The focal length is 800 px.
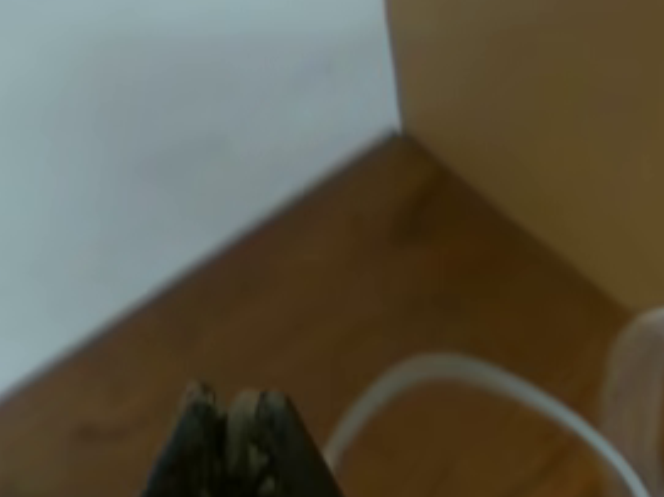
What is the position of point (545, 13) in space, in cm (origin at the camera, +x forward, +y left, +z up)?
(51.2, -13.2, 14.9)

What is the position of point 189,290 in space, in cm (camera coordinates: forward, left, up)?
(68.6, 12.4, -3.6)

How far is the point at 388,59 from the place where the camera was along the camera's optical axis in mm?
699

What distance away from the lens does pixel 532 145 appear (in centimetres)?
61.2

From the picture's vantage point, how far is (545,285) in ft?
2.158

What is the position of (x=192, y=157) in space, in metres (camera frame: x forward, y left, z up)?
(0.618, 0.111, 0.072)

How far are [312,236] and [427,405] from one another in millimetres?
179

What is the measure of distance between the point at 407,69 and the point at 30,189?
336 millimetres

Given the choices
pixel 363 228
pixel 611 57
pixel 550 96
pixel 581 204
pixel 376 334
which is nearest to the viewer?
pixel 611 57

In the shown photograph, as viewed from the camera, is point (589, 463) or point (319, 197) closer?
point (589, 463)

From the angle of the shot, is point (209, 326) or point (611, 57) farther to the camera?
point (209, 326)

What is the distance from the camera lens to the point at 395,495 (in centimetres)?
57.7

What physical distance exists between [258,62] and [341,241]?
0.179m

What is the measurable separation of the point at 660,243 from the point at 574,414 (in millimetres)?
134

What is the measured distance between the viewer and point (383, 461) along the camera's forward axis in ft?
1.939

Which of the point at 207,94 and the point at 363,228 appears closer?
the point at 207,94

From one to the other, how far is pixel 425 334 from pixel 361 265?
0.081 meters

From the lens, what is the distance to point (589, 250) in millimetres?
639

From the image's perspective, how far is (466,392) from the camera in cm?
61.4

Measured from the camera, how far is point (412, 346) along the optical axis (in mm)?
639

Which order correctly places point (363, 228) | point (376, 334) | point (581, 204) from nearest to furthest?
point (581, 204) → point (376, 334) → point (363, 228)

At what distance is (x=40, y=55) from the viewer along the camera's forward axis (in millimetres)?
475

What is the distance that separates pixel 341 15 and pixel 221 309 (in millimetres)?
262
